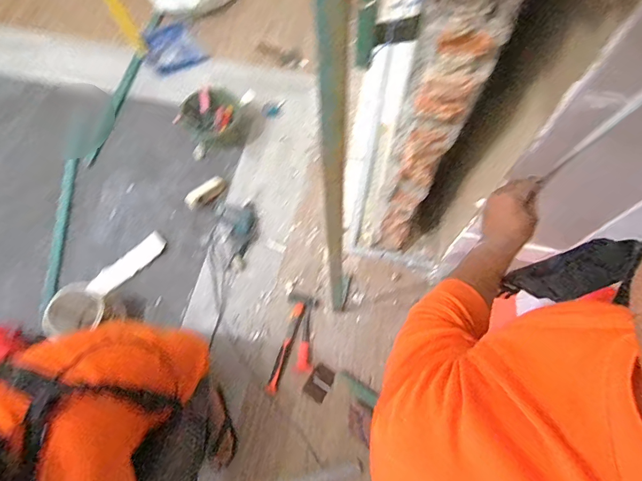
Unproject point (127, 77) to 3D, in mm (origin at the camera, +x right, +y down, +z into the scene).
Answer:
(-883, -744, 1779)

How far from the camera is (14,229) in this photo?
154.5 centimetres

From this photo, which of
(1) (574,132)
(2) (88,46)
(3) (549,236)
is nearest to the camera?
(1) (574,132)

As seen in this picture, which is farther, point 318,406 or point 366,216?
point 366,216

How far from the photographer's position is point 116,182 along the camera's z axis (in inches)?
62.70

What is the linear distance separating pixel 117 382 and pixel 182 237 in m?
0.81

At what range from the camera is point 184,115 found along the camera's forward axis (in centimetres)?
157.1

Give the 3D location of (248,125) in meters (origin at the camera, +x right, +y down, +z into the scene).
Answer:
(-0.311, -0.498, 1.678)

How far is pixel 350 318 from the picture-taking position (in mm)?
1455

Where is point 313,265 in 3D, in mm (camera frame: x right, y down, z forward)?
(-29, 98, 1546)

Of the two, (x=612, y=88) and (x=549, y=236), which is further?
(x=549, y=236)

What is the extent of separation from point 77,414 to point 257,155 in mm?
1118

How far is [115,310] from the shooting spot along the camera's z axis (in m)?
1.37

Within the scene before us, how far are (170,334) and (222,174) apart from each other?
0.73 meters

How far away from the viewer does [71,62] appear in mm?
2071

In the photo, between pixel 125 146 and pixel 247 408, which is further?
pixel 125 146

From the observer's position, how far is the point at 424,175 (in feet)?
3.77

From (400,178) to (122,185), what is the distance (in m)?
1.14

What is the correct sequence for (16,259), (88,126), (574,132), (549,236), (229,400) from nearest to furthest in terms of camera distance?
(574,132) < (549,236) < (229,400) < (16,259) < (88,126)

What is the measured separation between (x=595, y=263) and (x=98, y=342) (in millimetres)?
1031

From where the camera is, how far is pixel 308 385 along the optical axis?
4.542ft

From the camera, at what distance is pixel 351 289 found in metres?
1.47

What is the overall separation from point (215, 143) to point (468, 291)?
1.40 m
